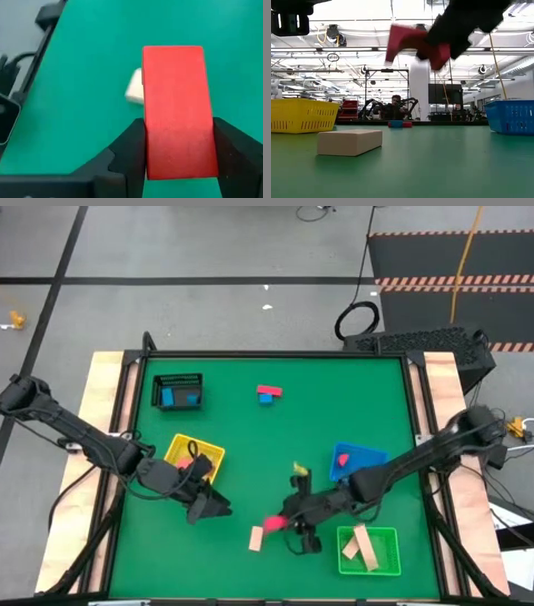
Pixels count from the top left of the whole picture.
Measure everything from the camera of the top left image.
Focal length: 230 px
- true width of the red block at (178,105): 3.0 centimetres
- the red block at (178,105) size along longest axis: 6.3 centimetres
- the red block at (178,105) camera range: 10.3 centimetres
